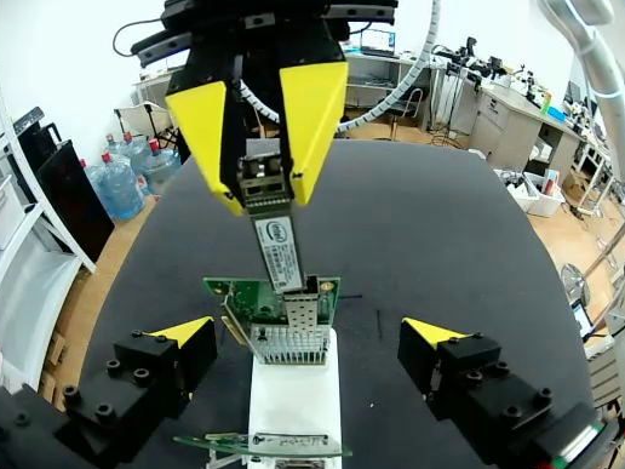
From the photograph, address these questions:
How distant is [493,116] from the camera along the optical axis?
53.74 inches

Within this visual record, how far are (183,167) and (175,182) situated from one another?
0.172 ft

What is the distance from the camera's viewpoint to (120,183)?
4.151ft

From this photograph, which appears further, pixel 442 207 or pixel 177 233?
pixel 442 207

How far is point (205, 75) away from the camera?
3.68 inches

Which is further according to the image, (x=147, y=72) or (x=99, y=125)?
(x=147, y=72)

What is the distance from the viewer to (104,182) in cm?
119.7

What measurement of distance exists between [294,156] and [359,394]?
0.216 m

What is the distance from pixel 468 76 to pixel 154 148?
7.692 ft

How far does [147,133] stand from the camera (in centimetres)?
157.0

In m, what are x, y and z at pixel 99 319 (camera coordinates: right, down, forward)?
(-0.274, 0.113, 0.231)

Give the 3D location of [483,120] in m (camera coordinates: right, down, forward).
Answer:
(1.321, -0.859, 1.484)

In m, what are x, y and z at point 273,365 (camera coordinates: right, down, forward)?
(-0.035, 0.119, 0.208)

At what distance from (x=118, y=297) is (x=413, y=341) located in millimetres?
342

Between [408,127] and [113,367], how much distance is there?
9.295 feet

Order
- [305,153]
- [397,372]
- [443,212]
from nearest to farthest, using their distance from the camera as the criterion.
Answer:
[305,153], [397,372], [443,212]

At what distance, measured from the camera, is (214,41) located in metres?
0.097

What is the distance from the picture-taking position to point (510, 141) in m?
1.344

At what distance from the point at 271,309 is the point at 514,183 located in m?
2.056

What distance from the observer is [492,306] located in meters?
0.255

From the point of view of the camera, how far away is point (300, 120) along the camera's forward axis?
8.8 cm

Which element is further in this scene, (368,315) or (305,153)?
(368,315)

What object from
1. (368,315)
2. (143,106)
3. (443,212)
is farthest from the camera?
(143,106)
